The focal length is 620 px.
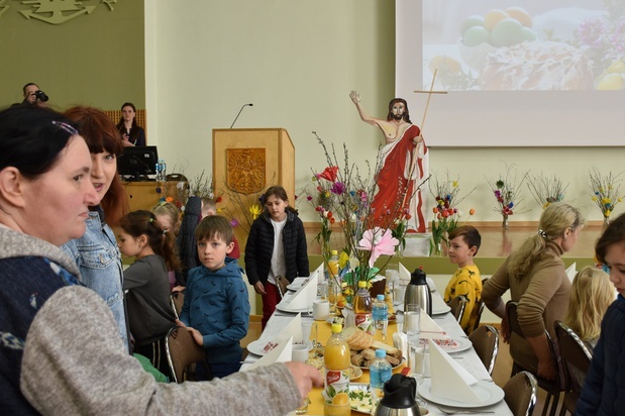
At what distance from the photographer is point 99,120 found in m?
1.68

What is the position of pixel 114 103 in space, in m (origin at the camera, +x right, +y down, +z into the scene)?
(-2.91, -1.54, 9.20)

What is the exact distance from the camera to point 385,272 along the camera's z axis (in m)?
4.40

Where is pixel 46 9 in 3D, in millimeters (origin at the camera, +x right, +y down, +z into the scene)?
(-3960, -2960, 9346)

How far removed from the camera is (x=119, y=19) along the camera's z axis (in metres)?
9.20

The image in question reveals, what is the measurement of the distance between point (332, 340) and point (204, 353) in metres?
1.14

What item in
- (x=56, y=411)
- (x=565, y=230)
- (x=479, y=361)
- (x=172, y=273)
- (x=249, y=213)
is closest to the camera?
(x=56, y=411)

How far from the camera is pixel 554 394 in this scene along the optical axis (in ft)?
9.62

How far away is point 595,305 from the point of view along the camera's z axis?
257 cm

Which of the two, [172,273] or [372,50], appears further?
[372,50]

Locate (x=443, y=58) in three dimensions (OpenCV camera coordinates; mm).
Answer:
(1928, -2201, 9084)

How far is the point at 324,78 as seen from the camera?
9327mm

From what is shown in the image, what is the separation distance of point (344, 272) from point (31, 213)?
221cm

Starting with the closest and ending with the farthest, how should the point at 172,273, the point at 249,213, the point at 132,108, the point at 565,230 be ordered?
the point at 565,230 → the point at 172,273 → the point at 249,213 → the point at 132,108

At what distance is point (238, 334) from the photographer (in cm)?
289

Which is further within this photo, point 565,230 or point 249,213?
point 249,213

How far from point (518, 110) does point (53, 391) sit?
29.4ft

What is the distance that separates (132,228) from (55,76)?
717cm

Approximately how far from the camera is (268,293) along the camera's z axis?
515cm

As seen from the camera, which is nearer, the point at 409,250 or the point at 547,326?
the point at 547,326

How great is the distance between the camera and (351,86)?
9279 mm

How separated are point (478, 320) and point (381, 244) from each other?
4.69ft

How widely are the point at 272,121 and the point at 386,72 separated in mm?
1864
